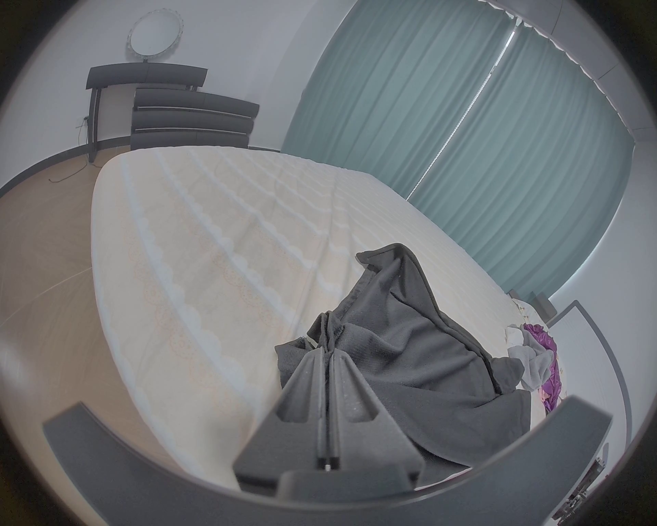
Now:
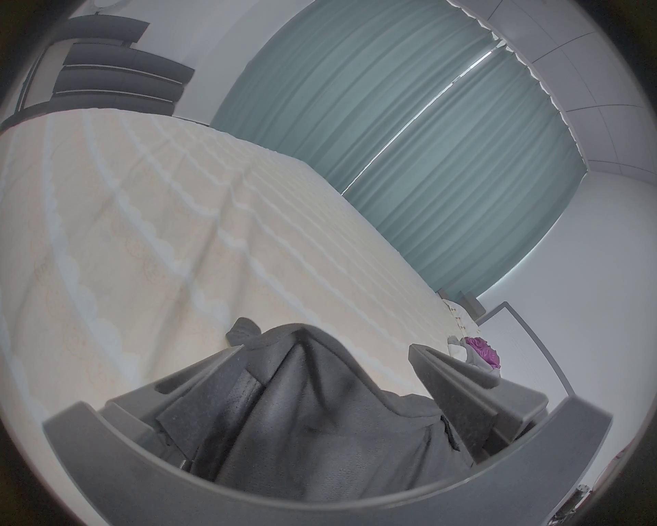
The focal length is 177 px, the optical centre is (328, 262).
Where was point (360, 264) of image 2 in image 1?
[421, 250]
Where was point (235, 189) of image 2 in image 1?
[333, 199]
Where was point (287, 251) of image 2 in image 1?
[370, 234]
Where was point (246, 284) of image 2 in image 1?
[352, 244]
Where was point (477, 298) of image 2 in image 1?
[549, 299]
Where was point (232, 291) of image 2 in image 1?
[347, 246]
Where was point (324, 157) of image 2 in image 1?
[386, 167]
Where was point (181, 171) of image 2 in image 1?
[301, 189]
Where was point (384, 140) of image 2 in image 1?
[439, 144]
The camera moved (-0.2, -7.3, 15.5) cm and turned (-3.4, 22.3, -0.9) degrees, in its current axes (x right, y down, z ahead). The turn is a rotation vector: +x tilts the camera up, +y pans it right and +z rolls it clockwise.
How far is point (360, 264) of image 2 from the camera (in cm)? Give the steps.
Match in image 1: (421, 250)
Lens distortion: too large to triangulate
Depth by eye ≈ 42.6 cm
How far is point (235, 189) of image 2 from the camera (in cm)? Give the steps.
Match in image 1: (333, 199)
Lens distortion: too large to triangulate
Depth by eye ≈ 25.2 cm
